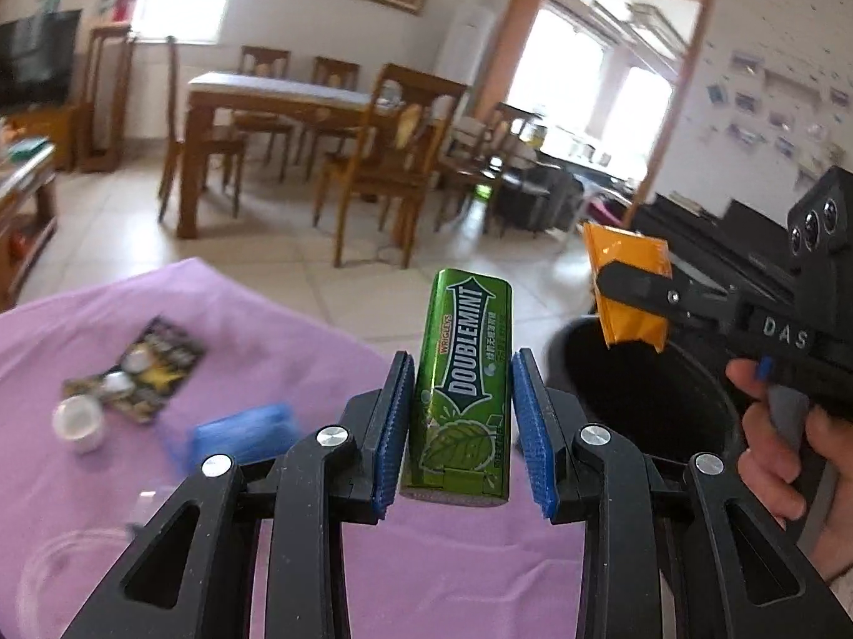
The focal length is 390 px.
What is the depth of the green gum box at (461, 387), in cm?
13.5
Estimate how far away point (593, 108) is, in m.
4.582
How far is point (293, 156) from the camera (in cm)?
306.9
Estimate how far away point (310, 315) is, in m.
1.505
